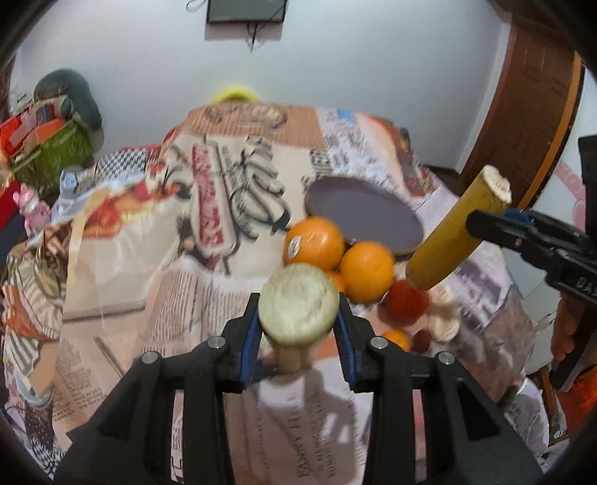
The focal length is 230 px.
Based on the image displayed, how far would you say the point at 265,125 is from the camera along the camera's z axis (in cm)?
49.4

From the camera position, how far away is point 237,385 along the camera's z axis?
6.2 centimetres

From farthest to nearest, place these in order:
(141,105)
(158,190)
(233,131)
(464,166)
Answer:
1. (464,166)
2. (141,105)
3. (233,131)
4. (158,190)

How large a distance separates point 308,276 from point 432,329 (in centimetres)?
20.8

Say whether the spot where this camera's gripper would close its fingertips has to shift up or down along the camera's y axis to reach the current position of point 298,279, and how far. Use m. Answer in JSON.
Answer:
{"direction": "up", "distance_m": 0.018}

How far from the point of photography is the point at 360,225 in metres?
0.327

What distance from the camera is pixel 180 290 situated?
7.85 inches

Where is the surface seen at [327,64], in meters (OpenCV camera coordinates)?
(0.163, -1.022, 1.042)

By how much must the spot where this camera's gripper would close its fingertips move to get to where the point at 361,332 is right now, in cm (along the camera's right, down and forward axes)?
(2.5, 0.1, -4.8)

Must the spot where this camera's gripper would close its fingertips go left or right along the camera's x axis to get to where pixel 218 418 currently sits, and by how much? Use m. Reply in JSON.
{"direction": "left", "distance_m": 0.021}

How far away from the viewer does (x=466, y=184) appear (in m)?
1.805

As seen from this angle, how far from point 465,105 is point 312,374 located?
2.257 metres

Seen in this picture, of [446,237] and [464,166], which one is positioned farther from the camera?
[464,166]

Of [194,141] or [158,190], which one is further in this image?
[194,141]

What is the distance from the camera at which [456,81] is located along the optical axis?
116.9 centimetres

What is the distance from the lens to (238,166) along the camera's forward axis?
38.5cm

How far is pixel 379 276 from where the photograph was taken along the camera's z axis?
0.222 m

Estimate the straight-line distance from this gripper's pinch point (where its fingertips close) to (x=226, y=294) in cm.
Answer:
12.4

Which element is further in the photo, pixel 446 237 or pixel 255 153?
pixel 255 153

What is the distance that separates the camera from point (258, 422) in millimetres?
141

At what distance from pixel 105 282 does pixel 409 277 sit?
1.062 ft

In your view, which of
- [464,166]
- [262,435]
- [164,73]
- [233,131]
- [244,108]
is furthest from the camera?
[464,166]

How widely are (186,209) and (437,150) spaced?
7.038ft

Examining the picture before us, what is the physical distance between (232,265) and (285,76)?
1.251 meters

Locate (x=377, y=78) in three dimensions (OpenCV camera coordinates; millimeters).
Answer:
(501, -1043, 1142)

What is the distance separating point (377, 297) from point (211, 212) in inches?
9.61

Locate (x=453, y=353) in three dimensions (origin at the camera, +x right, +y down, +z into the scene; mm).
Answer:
(180, 132, 199)
